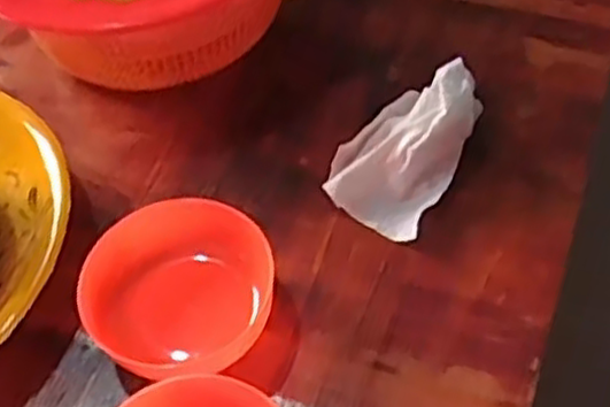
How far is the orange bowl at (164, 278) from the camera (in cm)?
46.4
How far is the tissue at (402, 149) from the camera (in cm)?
51.5
